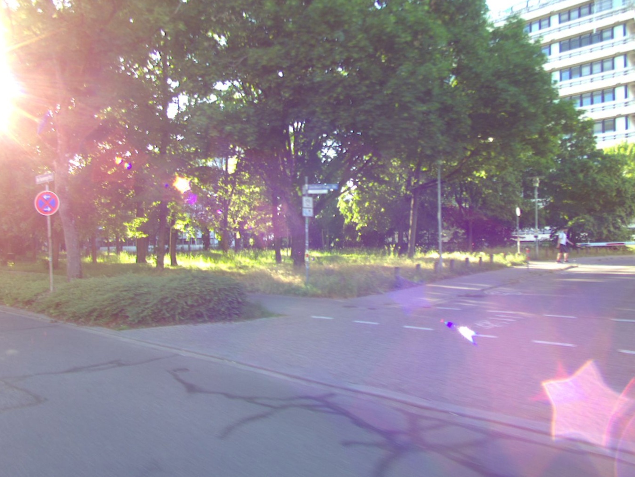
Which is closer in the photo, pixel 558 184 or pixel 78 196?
pixel 78 196

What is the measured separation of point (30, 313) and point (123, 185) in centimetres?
872

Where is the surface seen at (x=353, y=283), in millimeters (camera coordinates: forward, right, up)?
(12252, 901, -1137)

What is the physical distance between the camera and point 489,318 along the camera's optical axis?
8.57 meters

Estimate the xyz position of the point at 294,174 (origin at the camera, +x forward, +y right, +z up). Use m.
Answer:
(17.34, -0.90, 2.31)

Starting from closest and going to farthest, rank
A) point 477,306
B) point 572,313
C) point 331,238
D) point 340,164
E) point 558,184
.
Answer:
point 572,313 < point 477,306 < point 340,164 < point 558,184 < point 331,238

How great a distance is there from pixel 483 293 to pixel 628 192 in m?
27.7

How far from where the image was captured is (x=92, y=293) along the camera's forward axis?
9550mm

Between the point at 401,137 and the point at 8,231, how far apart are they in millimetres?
26394

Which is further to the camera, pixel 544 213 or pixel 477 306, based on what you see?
pixel 544 213

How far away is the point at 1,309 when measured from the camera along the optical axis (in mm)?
11974

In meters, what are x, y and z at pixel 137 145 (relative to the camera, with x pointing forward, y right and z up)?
(16.47, -6.55, 3.27)

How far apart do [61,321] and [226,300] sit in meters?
3.78

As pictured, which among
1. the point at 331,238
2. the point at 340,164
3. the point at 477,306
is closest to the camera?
the point at 477,306

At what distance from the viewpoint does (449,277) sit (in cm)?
1624

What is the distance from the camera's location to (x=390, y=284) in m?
13.5

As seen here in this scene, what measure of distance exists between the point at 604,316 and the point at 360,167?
12262 millimetres

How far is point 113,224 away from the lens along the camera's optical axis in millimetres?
28486

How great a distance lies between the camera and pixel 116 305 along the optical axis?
29.2 ft

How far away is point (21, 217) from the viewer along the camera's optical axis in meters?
27.2

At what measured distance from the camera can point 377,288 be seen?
12634mm

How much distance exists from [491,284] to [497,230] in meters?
28.3

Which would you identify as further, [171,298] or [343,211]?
[343,211]
